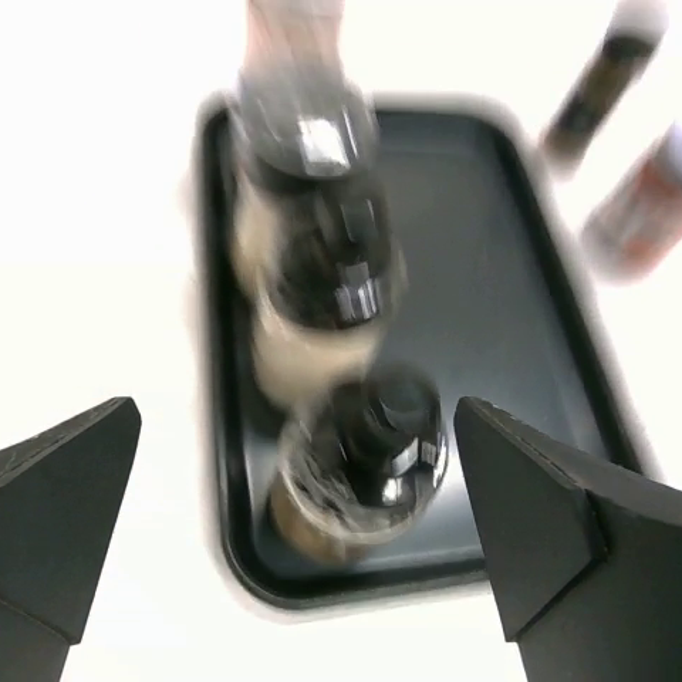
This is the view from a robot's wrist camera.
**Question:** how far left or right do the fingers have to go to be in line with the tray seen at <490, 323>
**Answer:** right: 12.4 cm

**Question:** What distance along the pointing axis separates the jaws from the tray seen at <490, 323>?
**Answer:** roughly 16.6 cm

